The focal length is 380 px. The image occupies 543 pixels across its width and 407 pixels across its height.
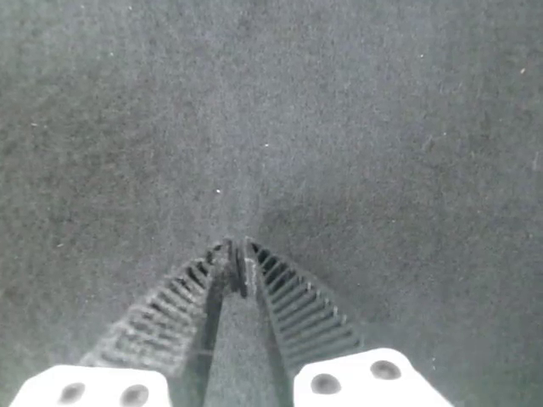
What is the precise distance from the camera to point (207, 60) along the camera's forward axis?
0.471 ft

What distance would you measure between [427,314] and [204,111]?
0.114 meters

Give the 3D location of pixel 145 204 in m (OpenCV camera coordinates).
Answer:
(-0.046, 0.003, 0.146)

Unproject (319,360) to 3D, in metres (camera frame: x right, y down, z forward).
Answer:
(0.012, 0.036, 0.085)

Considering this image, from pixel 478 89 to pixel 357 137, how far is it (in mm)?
48

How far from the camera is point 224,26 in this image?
143 millimetres

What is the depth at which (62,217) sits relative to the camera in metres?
0.147

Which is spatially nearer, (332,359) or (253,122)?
(332,359)

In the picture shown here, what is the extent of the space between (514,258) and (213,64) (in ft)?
0.443

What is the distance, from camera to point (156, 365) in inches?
3.21

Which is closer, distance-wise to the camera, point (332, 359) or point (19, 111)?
point (332, 359)

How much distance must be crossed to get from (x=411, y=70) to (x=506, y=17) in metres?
0.040

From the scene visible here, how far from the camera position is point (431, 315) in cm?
14.8

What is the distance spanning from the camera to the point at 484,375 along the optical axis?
5.85 inches

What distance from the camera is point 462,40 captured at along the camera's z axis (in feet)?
0.466

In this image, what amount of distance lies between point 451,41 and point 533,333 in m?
0.115

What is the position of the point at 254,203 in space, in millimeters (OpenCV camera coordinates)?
(-5, 2, 146)

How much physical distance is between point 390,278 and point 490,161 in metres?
0.057

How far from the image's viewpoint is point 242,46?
143 mm

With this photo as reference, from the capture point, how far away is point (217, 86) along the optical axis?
5.66 inches
